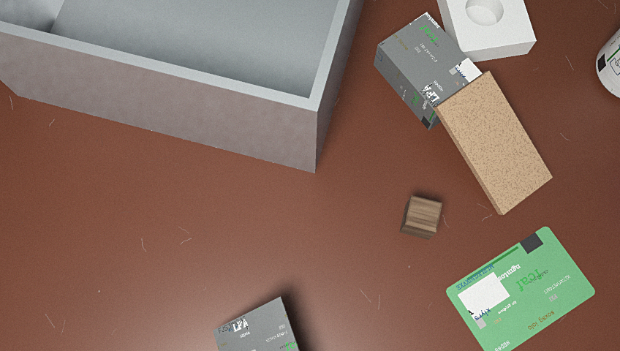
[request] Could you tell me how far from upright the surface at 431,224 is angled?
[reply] ~89 deg
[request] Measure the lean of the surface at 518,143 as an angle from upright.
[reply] ~68 deg
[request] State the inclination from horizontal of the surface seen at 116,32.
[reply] ~0 deg
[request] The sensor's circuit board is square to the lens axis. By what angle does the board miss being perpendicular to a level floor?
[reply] ~73 deg
